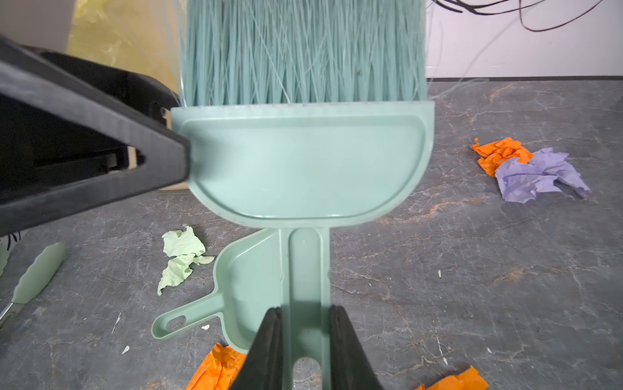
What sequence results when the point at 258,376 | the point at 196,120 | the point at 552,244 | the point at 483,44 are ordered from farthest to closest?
the point at 483,44 > the point at 552,244 > the point at 196,120 > the point at 258,376

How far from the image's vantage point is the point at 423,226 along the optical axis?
31.7 cm

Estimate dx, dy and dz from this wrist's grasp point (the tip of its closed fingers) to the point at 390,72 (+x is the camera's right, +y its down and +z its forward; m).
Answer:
(0.040, -0.102, 0.005)

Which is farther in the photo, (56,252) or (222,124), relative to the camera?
(56,252)

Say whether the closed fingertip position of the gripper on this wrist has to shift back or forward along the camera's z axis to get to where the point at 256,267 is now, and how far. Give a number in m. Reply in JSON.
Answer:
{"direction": "forward", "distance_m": 0.236}

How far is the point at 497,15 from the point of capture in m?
0.392

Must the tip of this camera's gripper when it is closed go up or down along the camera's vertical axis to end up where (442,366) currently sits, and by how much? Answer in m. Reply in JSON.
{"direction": "down", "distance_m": 0.126}

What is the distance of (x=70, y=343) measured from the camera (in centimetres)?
32.2

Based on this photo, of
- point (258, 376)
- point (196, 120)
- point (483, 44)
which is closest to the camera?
point (258, 376)

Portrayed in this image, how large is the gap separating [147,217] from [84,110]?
1.378 ft

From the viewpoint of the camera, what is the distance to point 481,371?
231mm

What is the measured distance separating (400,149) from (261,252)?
0.288 metres

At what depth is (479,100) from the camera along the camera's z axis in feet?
1.369

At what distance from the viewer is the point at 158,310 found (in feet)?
1.064

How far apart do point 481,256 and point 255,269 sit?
1.019 feet

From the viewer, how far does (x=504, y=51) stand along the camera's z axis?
42.7 cm

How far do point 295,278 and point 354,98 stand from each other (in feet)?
0.259

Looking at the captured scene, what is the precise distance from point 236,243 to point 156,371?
17.8 centimetres

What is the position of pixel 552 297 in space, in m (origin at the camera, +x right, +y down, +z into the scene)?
(0.287, 0.111, 0.251)

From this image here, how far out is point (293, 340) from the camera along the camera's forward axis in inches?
3.65

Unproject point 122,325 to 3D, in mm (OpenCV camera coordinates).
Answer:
(-269, 181, 322)

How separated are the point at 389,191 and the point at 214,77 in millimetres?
88

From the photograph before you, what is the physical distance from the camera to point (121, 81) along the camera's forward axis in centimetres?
13.6

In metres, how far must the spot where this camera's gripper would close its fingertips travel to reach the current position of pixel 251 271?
0.255

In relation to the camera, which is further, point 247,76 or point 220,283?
point 220,283

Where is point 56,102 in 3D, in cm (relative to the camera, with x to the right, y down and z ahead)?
(-7.7, -2.7, 6.8)
